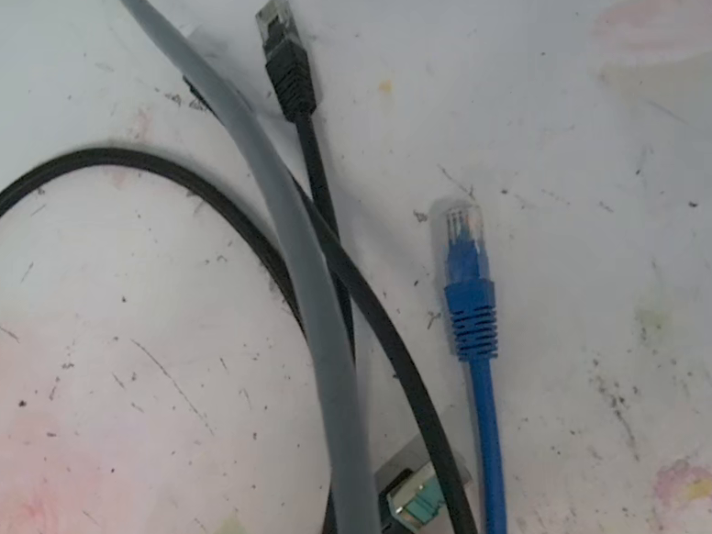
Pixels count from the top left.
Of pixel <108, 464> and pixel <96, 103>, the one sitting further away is pixel <96, 103>.
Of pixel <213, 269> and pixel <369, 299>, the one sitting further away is pixel <213, 269>.
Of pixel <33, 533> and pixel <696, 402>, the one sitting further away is pixel <33, 533>.
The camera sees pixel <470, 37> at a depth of 221 mm.
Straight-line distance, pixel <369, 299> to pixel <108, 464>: 124 mm.
